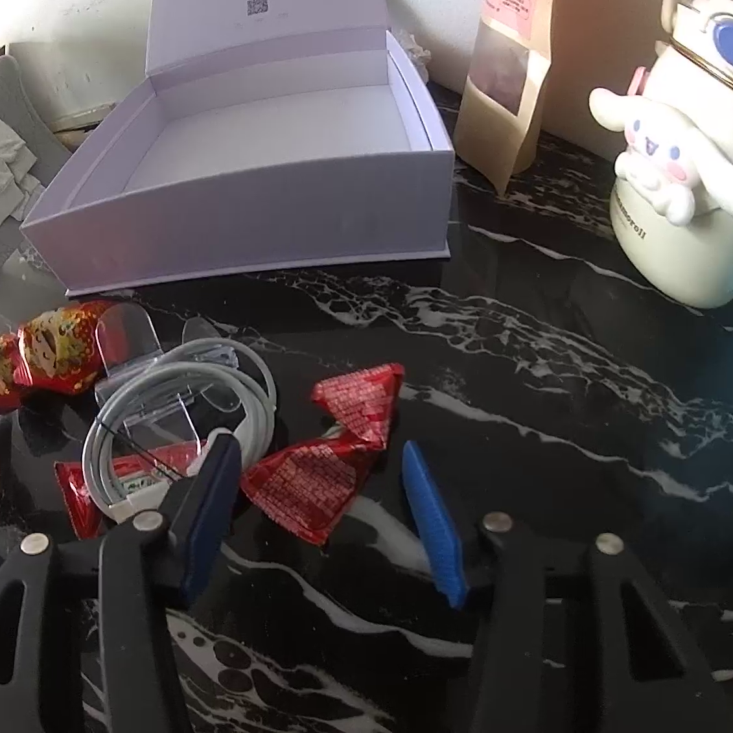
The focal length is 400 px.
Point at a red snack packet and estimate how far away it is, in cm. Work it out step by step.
Position in the image: (306, 485)
Opposite edges: (275, 521), (380, 365)
Size in the image = sqrt((380 - 275)**2 + (521 - 365)**2) = 188 px
Real size ~ 6.4 cm
Depth = focal length * real size / size in the image = 400 * 6.4 / 188 = 13.6 cm
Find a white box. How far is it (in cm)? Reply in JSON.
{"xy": [281, 134], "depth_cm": 26.8}
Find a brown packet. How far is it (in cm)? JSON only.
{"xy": [501, 108], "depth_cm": 17.0}
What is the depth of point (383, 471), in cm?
13.5
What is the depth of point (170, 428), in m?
0.156
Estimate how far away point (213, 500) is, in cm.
8.9
